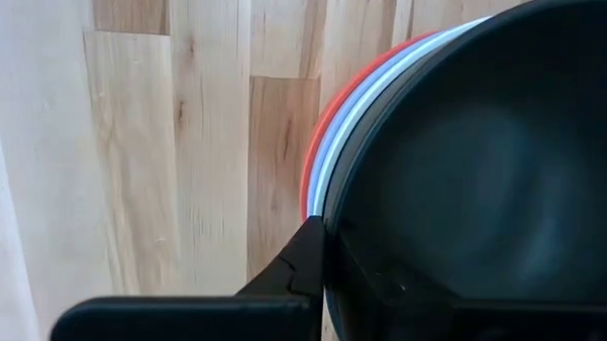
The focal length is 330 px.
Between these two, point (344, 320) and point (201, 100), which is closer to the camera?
point (344, 320)

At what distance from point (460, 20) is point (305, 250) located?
208 millimetres

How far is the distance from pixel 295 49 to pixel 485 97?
0.370ft

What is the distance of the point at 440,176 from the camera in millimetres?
137

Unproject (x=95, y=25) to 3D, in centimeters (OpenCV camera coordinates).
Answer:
(-11.1, -7.8, 17.5)

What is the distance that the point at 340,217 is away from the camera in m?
0.092

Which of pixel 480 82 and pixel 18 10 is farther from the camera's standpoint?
pixel 18 10

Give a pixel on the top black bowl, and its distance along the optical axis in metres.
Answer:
[484,164], 0.140 metres

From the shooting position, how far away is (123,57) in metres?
0.181

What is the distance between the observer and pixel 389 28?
207 mm

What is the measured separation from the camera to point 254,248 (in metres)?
0.227

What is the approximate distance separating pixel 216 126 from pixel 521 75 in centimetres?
15.6

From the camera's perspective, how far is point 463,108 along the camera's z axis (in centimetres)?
13.0

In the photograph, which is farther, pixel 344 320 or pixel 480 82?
pixel 480 82

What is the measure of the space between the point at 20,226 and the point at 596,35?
0.288 meters

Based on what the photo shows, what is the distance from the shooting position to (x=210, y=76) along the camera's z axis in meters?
0.193

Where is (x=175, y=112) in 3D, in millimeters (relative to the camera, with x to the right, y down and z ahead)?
(-76, -34, 194)

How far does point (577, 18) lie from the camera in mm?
102
